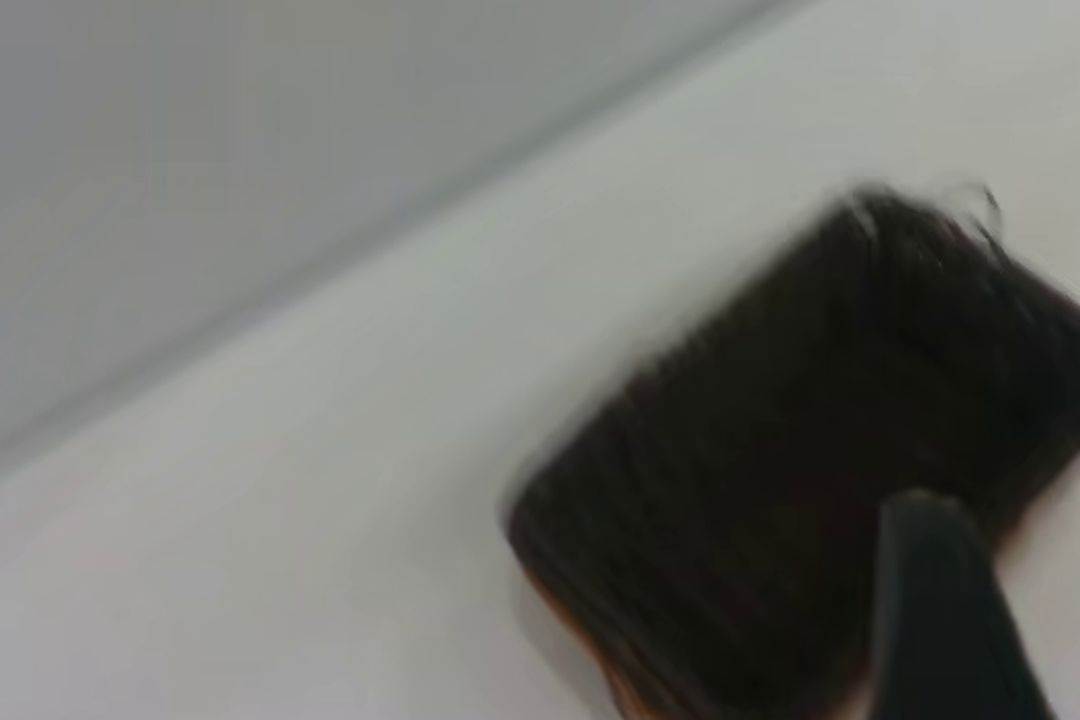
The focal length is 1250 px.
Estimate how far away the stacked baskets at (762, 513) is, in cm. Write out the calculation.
Actual size ≈ 31.9 cm
Endpoints: (606, 670), (1015, 261)
Size in pixels = sqrt((1015 - 606)^2 + (670 - 261)^2) = 578 px
Depth = focal length * actual size / size in pixels = 1250 * 31.9 / 578 = 69.0 cm
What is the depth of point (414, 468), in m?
0.798
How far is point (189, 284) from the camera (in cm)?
82.2
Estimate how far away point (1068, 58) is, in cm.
98.2
